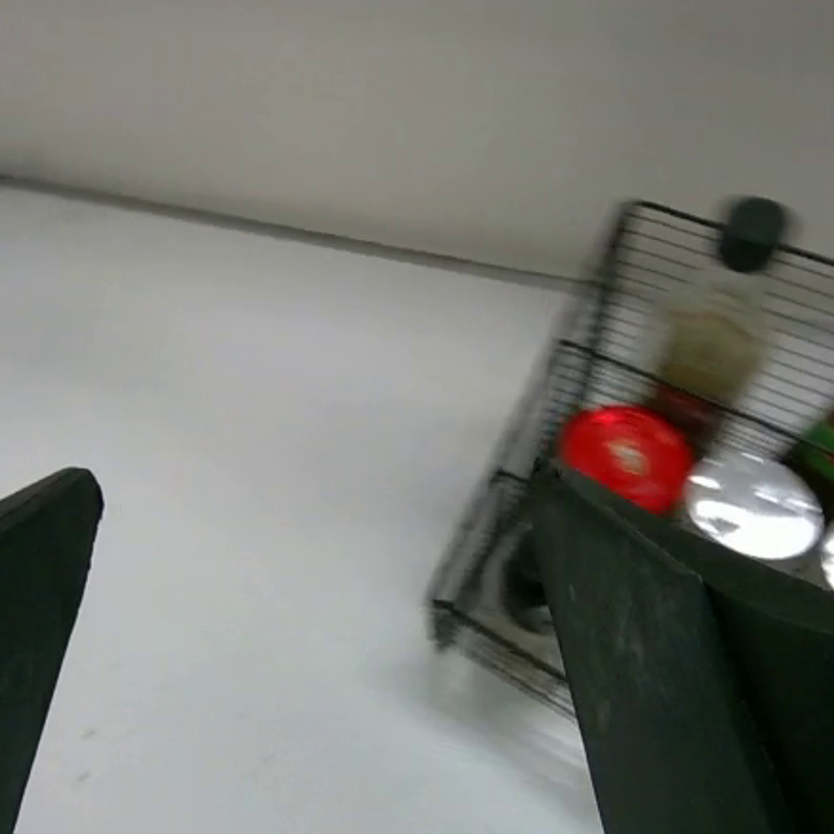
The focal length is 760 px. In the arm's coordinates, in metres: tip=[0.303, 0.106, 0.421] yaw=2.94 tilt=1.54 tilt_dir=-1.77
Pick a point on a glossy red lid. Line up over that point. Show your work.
Glossy red lid: at (621, 444)
Going straight down, the gripper lands at: (418, 813)
Offset right in the image ≈ 0.127 m
Offset up in the image ≈ 0.144 m
Image right, in the arm's axes = (cos(yaw), sin(yaw)) = (cos(2.94), sin(2.94)) = (-0.980, 0.200)
Image up, in the arm's axes = (-sin(yaw), cos(yaw)) = (-0.200, -0.980)
Move = offset right × image right + offset up × image up = 0.127 × (-0.980, 0.200) + 0.144 × (-0.200, -0.980) = (-0.153, -0.116) m
Target = tip + move = (0.303, 0.106) + (-0.153, -0.116) = (0.150, -0.010) m
Distance to move = √((-0.153)² + (-0.116)²) = 0.192 m
Lined up already (within 0.02 m)? 0.192 ≥ 0.02, so no
